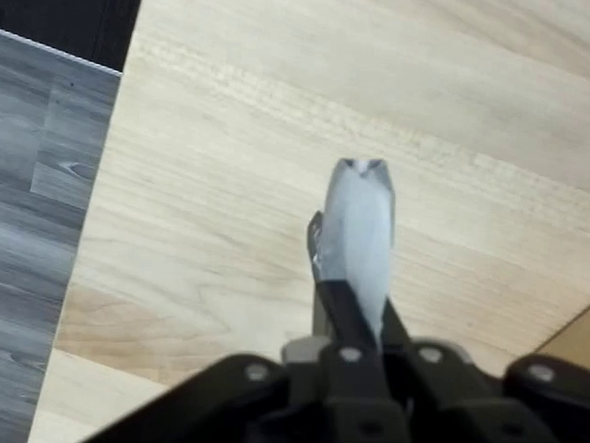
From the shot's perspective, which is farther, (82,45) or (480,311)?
(82,45)

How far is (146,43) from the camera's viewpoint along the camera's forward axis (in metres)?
0.283

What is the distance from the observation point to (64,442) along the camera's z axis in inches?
14.41

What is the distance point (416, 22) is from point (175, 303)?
0.168 m

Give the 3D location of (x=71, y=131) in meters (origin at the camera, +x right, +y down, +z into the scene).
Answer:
(-0.395, -0.159, 1.175)

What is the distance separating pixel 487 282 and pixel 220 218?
12.8cm

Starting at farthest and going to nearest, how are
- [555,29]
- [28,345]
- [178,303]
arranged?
[28,345], [178,303], [555,29]

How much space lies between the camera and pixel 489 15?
279 millimetres

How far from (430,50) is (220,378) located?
0.205 meters

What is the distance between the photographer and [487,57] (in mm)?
285

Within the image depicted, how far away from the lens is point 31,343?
135.4cm

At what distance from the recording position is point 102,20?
3.611 feet

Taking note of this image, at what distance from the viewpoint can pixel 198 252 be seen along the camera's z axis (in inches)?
12.59

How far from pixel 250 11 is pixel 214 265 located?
0.382 feet

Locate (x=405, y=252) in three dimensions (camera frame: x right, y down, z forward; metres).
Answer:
(0.051, 0.015, 0.319)

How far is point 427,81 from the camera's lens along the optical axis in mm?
289

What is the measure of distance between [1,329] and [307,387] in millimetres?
1372

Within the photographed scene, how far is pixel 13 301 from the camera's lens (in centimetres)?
131.4

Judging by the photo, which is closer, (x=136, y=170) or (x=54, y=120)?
(x=136, y=170)

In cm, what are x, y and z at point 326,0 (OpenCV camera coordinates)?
(1.2, -8.7, 27.6)

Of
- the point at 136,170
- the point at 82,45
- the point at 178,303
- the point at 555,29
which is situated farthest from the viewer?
the point at 82,45

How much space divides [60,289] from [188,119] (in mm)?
1109

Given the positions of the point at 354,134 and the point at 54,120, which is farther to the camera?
the point at 54,120
